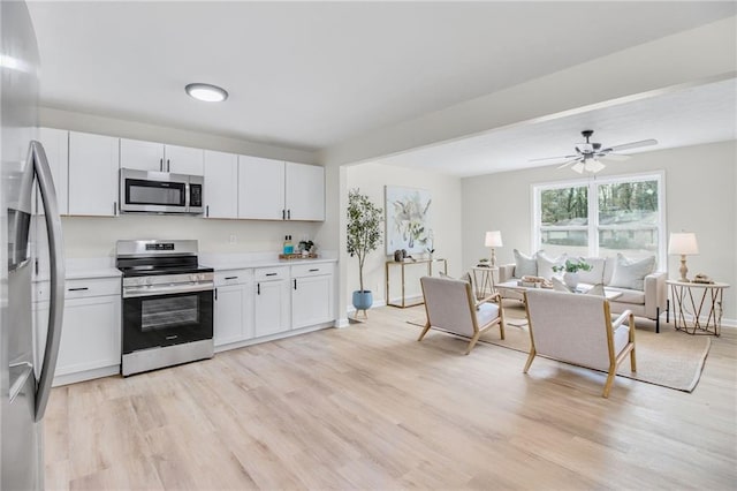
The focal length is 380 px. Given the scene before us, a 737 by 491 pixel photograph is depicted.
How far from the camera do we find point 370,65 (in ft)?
8.63

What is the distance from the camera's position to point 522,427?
245 centimetres

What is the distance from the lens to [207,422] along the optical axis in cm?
251

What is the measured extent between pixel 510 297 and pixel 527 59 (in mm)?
4321

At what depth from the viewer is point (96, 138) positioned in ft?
11.1

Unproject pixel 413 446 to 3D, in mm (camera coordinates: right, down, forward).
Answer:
(271, 1196, 2234)

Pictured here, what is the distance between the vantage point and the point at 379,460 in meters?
2.11

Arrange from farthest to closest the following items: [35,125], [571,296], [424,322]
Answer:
1. [424,322]
2. [571,296]
3. [35,125]

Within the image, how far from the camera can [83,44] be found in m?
2.32

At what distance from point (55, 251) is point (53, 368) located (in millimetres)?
304

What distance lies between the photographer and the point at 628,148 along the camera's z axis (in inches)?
158

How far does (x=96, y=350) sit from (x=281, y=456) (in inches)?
84.0

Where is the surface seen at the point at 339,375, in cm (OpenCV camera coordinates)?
(-26, 115, 333)

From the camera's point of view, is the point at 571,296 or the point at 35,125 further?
the point at 571,296

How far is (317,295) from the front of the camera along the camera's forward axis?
15.5 ft

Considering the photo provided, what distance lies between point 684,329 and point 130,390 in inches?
242

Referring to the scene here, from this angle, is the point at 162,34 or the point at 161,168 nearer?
the point at 162,34

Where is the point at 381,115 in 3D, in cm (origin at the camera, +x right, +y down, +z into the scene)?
(13, -128, 371)

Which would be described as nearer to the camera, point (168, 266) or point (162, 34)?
point (162, 34)

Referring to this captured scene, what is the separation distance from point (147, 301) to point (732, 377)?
5147 millimetres

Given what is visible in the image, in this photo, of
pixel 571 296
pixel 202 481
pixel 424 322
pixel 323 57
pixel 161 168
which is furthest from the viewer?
pixel 424 322

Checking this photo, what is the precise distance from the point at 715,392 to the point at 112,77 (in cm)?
519

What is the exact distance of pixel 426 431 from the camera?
7.87 feet
